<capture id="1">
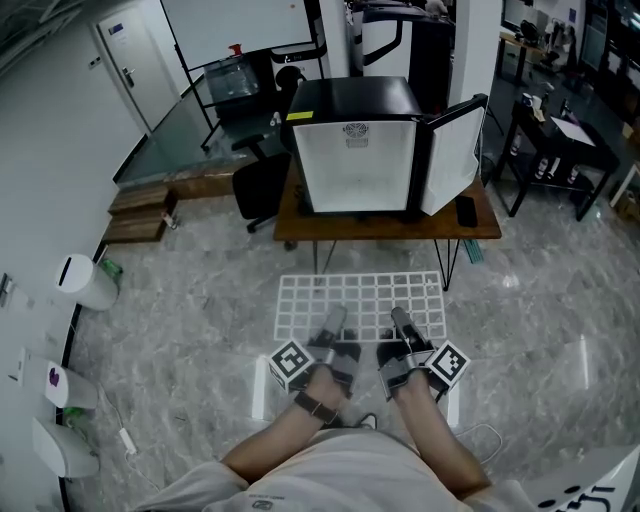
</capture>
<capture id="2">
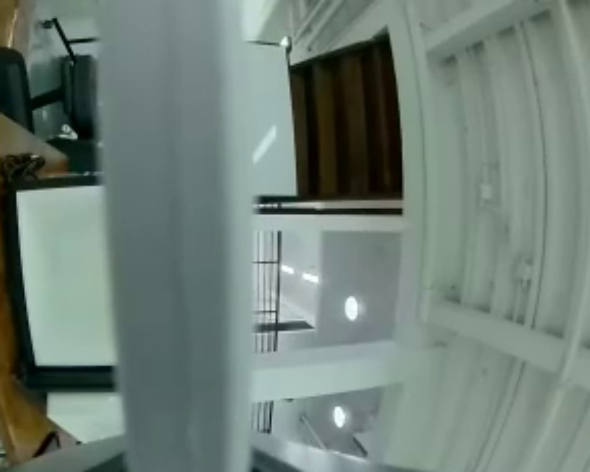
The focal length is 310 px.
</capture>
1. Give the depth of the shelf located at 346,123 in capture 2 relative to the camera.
2.58 metres.
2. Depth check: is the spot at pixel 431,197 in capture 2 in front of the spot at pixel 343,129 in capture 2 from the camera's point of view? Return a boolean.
True
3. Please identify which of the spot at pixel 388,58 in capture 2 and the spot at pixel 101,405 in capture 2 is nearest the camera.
The spot at pixel 101,405 in capture 2.
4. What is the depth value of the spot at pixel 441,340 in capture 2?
2.12 metres.
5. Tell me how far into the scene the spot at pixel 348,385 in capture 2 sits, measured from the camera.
1.85 metres.
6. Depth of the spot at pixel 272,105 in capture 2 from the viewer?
2.17 metres.
